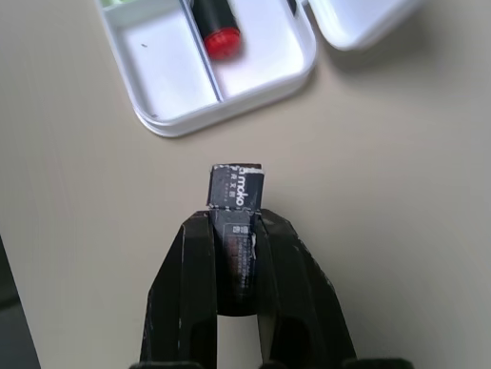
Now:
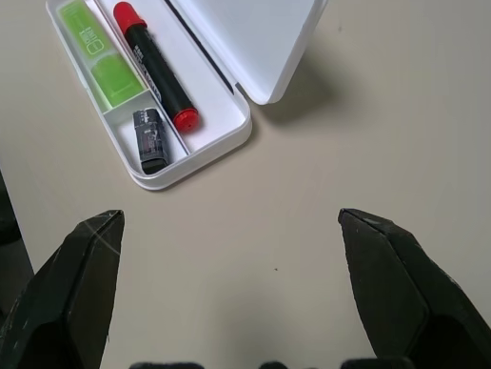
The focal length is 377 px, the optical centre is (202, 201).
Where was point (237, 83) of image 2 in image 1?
[306, 1]
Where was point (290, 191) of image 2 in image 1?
[342, 172]
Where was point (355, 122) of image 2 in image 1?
[448, 91]
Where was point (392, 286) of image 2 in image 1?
on the gripper
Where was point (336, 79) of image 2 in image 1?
[439, 19]
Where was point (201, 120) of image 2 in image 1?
[242, 46]
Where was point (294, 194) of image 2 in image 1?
[345, 178]
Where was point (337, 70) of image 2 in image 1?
[444, 4]
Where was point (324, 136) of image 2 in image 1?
[402, 104]
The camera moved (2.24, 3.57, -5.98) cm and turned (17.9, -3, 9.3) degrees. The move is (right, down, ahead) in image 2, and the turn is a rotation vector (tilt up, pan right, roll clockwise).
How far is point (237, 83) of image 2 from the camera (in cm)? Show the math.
Same point in image 1: (306, 1)
Lens distortion: small
With the camera's turn undone = (306, 1) rotated by (-17.9, 3, -9.3) degrees = (293, 118)
Disparity in x = 293 - 237 = 56 px
Pixels from centre = 293 - 202 = 91 px
Depth = (focal length * move right - pixels from centre * move ahead) / disparity = (377 * 2.24 - 91 * (-5.98)) / 56 = (844.48 - (-544.18)) / 56 = 1388.66 / 56 = 24.8 cm
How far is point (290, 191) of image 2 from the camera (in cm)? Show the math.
Same point in image 1: (342, 172)
Lens distortion: small
With the camera's turn undone = (342, 172) rotated by (-17.9, 3, -9.3) degrees = (370, 266)
Disparity in x = 370 - 290 = 80 px
Pixels from centre = 370 - 202 = 168 px
Depth = (focal length * move right - pixels from centre * move ahead) / disparity = (377 * 2.24 - 168 * (-5.98)) / 80 = (844.48 - (-1004.64)) / 80 = 1849.12 / 80 = 23.1 cm
